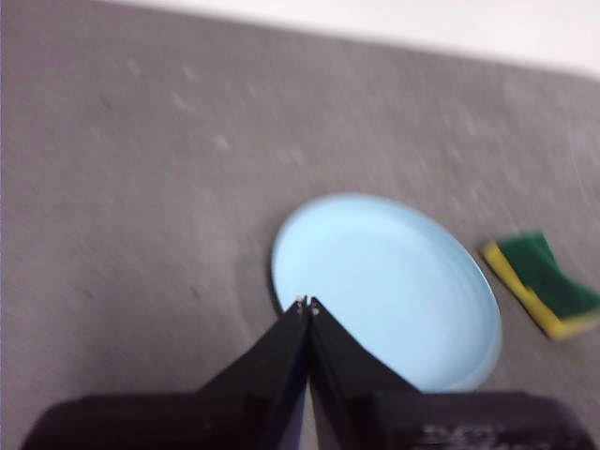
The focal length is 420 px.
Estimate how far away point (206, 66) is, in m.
0.564
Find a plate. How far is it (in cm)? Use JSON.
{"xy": [398, 281], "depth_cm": 39.2}
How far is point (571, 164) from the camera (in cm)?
66.0
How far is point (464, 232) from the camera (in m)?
0.479
